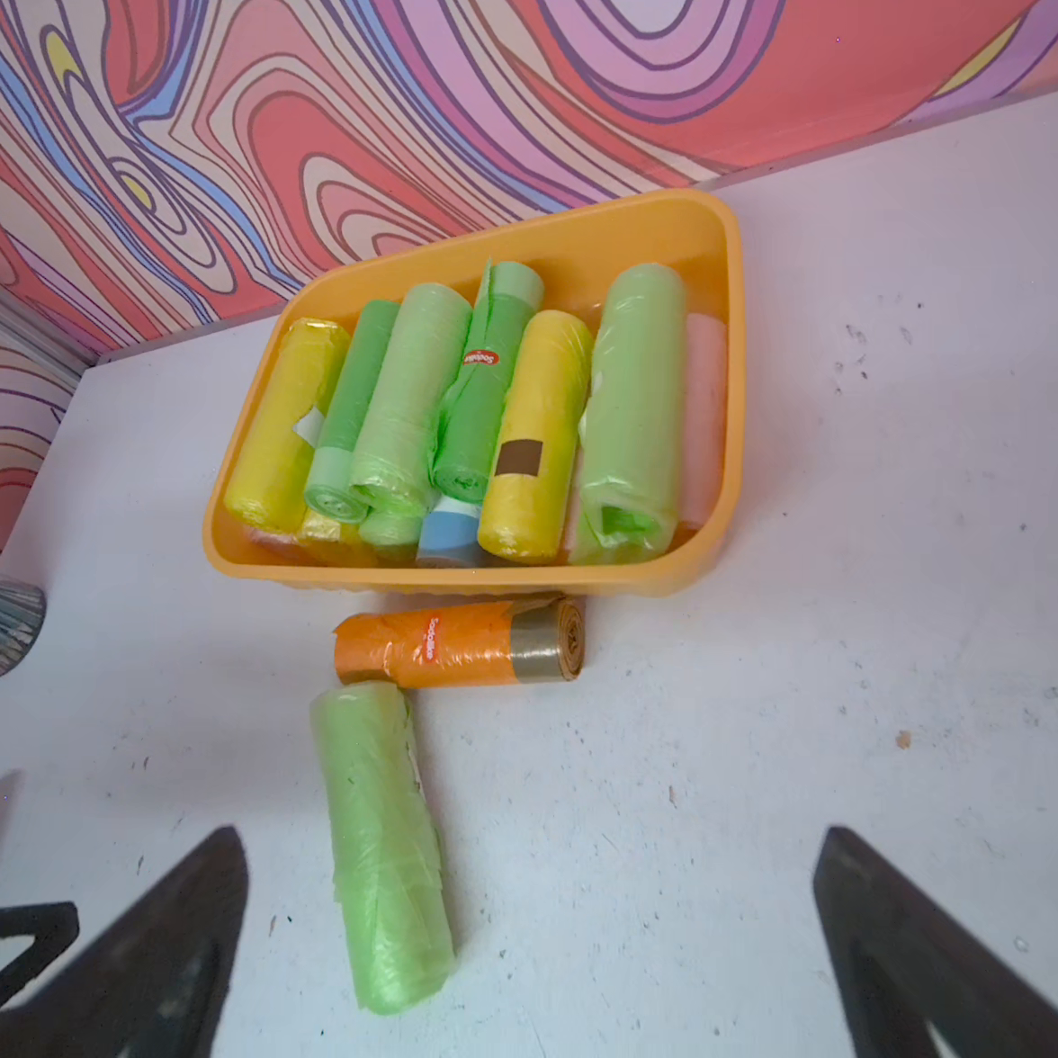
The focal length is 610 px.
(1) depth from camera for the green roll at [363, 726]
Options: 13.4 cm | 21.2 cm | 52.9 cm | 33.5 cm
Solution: 33.5 cm
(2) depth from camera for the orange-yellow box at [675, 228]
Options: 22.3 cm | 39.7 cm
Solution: 39.7 cm
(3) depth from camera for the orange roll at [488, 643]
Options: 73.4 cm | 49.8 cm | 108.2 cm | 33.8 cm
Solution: 33.8 cm
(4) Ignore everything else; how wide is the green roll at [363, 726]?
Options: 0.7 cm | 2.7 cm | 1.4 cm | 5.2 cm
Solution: 5.2 cm
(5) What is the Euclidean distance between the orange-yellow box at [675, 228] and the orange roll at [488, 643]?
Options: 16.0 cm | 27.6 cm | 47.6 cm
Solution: 27.6 cm
